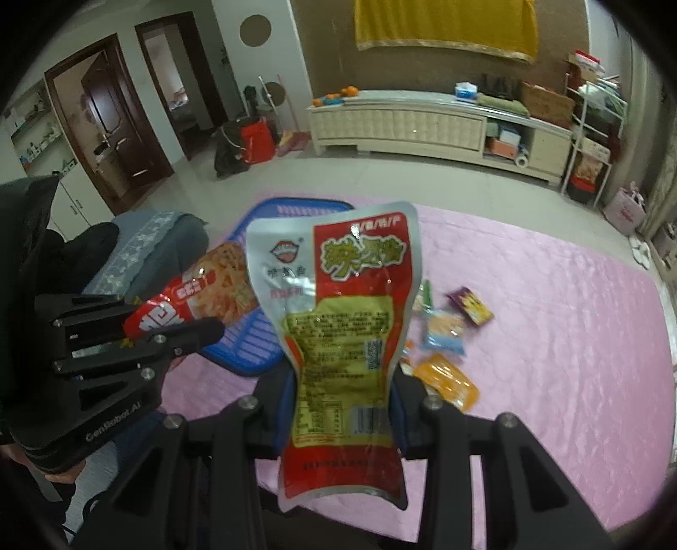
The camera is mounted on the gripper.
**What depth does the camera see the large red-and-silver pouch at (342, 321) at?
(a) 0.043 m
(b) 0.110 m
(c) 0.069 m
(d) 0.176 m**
b

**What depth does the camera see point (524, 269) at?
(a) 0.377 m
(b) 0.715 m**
a

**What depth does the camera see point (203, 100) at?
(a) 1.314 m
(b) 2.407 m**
b

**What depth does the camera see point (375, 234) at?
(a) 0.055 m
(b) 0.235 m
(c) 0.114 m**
c

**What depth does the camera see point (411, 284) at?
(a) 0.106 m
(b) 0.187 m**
a

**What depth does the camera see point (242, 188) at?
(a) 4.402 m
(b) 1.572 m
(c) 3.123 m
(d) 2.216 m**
b

